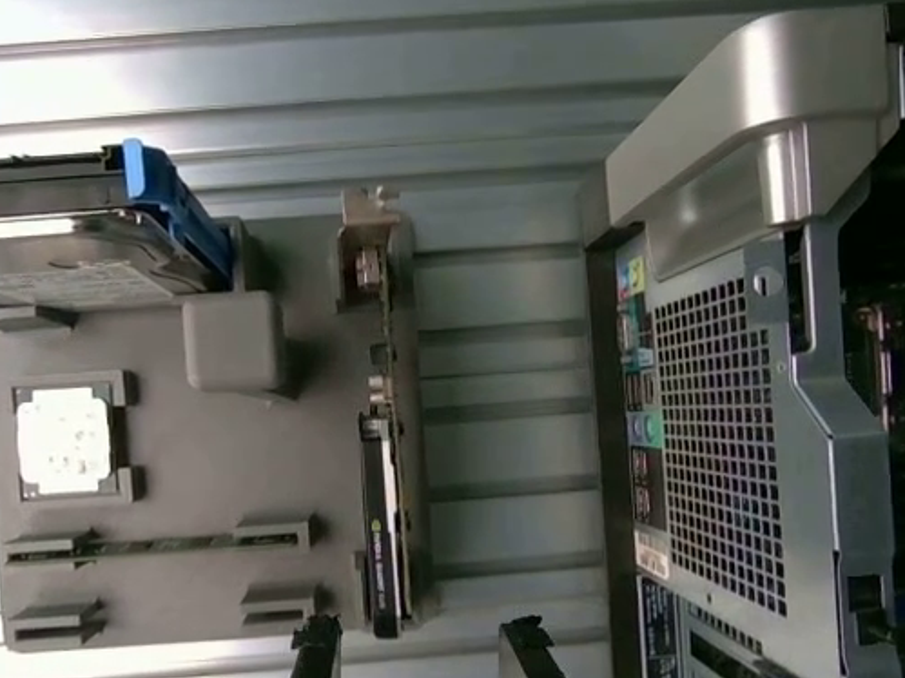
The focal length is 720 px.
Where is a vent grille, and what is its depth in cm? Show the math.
Position in the image: (711, 358)
Edge pixels: (709, 289), (729, 589)
Apparent size = sqrt((729 - 709)^2 + (589 - 289)^2) = 301 px
Real size: about 11.0 cm
Depth = focal length * real size / apparent size = 720 * 11.0 / 301 = 26.3 cm
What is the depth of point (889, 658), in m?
0.198
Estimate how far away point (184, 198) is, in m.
0.234
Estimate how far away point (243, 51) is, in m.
0.360
